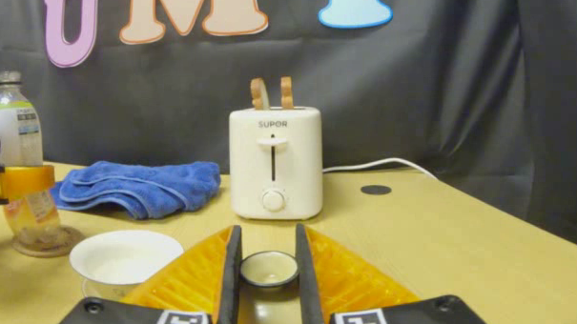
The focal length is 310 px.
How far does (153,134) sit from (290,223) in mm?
537

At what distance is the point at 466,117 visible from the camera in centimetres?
69.9

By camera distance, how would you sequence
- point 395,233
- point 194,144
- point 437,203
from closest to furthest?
point 395,233, point 437,203, point 194,144

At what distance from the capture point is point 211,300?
0.091m

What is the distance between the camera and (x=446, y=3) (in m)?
0.600

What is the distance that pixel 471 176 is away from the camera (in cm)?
75.4

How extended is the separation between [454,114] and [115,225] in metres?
0.778

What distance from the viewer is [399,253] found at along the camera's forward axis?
0.340 metres

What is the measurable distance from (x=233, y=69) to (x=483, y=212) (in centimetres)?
65.9

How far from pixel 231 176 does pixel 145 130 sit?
0.467m

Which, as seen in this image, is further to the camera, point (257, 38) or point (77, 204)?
point (257, 38)

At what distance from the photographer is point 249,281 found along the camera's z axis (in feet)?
0.412

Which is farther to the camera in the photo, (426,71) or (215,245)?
(426,71)

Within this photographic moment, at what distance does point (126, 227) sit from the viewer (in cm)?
40.3

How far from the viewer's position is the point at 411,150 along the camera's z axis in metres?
0.741

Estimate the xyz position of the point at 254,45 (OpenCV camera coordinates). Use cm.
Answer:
(-8.5, -32.8, 70.1)

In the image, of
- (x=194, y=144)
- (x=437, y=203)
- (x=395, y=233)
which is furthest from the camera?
(x=194, y=144)

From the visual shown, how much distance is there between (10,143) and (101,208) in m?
0.260

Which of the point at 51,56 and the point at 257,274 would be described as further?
the point at 51,56

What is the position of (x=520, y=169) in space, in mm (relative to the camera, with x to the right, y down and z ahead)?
(695, 67, 730)

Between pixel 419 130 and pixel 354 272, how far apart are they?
0.696 metres

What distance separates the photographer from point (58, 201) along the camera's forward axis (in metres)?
0.428

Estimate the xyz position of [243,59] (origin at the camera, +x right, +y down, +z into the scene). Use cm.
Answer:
(-11.2, -28.9, 71.3)
